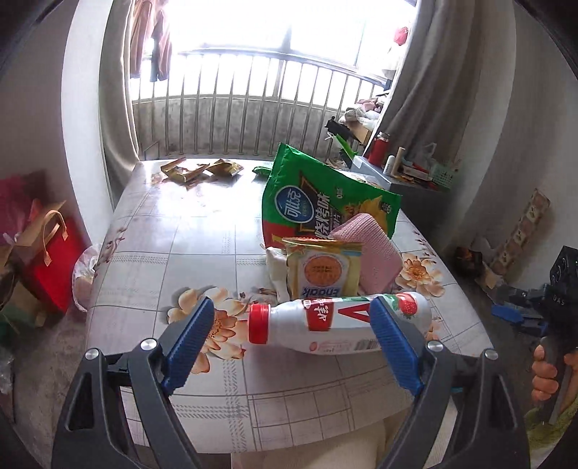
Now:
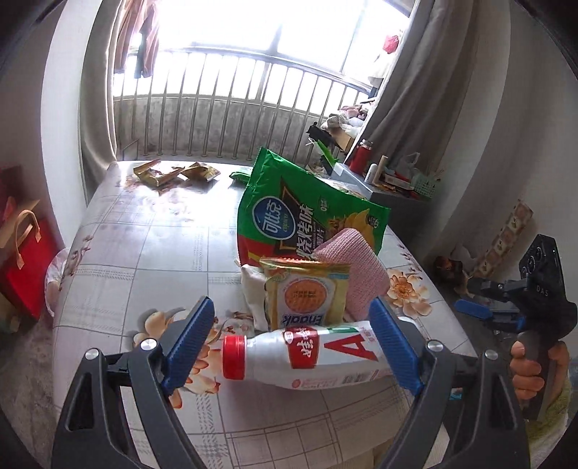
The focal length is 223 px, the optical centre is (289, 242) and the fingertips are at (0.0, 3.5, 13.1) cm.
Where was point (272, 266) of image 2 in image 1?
[292, 244]
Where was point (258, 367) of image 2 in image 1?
[280, 331]
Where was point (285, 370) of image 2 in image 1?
[303, 333]
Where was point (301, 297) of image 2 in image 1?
[318, 272]
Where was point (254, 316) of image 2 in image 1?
[277, 291]
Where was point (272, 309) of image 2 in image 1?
[293, 283]
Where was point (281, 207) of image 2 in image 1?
[300, 195]
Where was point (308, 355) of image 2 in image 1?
[324, 319]
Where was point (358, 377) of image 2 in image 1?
[370, 344]
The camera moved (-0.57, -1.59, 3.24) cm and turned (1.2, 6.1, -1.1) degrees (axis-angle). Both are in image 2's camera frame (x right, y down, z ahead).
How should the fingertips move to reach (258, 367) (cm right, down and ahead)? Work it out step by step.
In image 1: (280, 331)
Lens distortion: too large to triangulate
Depth ≈ 15.7 cm
Right of the camera ≈ -2.4 cm
Down from the camera ≈ 10.0 cm
Offset = (right, down, depth) - fingertips = (-2.4, 10.0, 15.7) - (0.0, 3.5, 13.1) = (-2.4, 6.5, 2.6) cm
Between the fingers? no
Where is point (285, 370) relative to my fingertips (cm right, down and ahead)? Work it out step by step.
In image 1: (303, 333)
Lens distortion: too large to triangulate
Depth ≈ 15.6 cm
Right of the camera ≈ -0.3 cm
Down from the camera ≈ 10.1 cm
Offset = (right, down, depth) - fingertips = (-0.3, 10.1, 15.6) - (0.0, 3.5, 13.1) = (-0.3, 6.6, 2.5) cm
Between the fingers? no
